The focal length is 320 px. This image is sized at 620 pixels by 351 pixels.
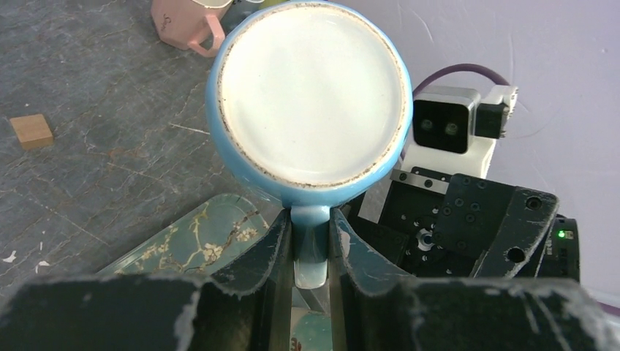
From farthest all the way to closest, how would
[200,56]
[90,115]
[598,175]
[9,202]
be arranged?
1. [598,175]
2. [200,56]
3. [90,115]
4. [9,202]

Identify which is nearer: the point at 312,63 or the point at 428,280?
the point at 428,280

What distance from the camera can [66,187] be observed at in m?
0.329

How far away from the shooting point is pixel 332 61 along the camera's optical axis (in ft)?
0.384

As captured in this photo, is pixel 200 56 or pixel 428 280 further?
pixel 200 56

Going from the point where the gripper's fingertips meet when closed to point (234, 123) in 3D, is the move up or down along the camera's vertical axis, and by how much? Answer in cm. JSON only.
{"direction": "up", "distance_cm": 3.7}

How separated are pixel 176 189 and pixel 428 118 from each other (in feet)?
1.025

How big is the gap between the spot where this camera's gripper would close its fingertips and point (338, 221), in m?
0.030

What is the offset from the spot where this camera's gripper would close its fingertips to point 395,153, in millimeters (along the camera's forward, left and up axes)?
(-32, -32, 27)

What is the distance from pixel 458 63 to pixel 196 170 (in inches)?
19.04

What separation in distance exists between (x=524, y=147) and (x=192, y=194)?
1.862 ft

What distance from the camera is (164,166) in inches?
15.52

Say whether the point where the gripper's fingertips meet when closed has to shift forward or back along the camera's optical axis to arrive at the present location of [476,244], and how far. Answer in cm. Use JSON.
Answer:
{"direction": "forward", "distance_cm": 4.8}

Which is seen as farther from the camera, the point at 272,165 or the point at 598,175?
the point at 598,175

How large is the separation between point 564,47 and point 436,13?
0.202 metres

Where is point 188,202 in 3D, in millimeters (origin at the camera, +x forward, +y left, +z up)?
(402, 161, -33)

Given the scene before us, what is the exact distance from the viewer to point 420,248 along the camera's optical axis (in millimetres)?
227

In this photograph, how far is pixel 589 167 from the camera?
1.721 ft

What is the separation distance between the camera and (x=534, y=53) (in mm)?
494

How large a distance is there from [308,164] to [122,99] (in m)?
0.369

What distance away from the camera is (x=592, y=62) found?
1.512 feet

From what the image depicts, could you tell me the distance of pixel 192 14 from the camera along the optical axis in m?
0.370

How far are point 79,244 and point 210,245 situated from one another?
13.6 cm

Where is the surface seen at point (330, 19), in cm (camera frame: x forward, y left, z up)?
(11.9, -0.6, 5.9)

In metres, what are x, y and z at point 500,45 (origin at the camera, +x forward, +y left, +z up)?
(0.516, -0.305, 0.215)

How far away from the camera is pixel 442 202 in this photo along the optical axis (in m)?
0.227

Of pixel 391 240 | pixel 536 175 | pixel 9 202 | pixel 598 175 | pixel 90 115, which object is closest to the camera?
pixel 391 240
